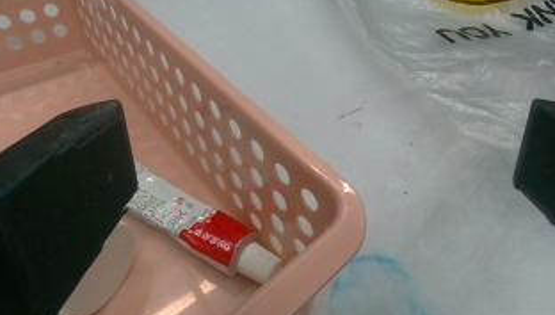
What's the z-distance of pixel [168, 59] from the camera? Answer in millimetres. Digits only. 184
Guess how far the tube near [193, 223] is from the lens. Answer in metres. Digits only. 0.19
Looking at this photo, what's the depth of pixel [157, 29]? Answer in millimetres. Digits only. 183
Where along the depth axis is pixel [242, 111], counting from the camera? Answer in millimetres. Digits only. 147
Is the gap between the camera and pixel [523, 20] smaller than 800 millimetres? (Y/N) Y
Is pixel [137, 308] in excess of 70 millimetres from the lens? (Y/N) Y
